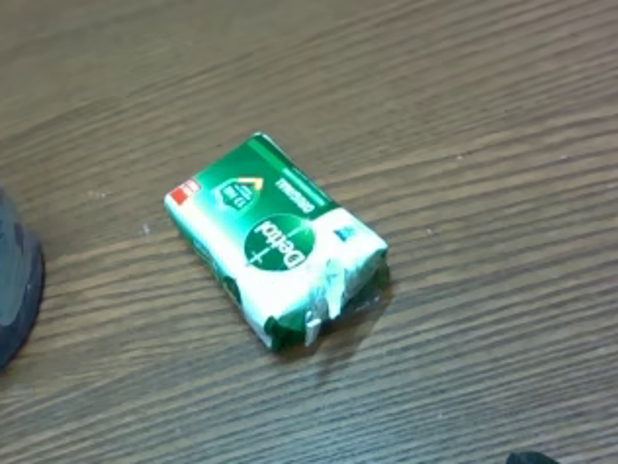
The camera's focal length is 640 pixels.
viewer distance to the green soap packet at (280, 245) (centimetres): 24.5
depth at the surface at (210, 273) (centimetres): 27.6
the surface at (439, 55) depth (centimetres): 35.2
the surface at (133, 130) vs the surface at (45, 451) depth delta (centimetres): 12.2
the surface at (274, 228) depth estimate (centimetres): 25.1
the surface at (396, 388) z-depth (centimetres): 23.2
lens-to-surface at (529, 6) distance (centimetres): 36.7
